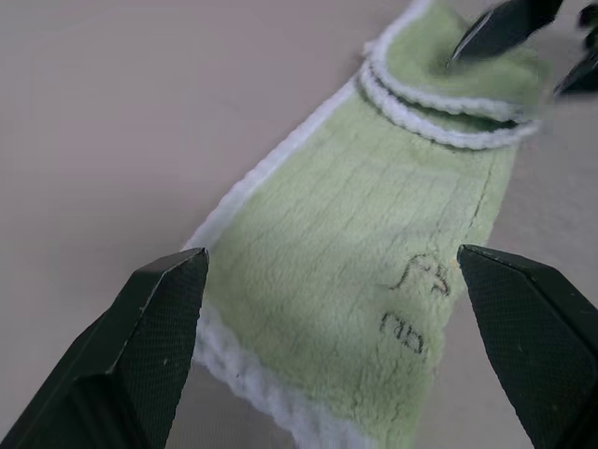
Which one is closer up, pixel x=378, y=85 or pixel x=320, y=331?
Pixel x=320, y=331.
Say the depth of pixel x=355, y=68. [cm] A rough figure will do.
24 centimetres.
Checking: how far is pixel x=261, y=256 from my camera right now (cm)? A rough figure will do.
14 centimetres.
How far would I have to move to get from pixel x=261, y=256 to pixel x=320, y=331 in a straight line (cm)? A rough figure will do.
4 centimetres.
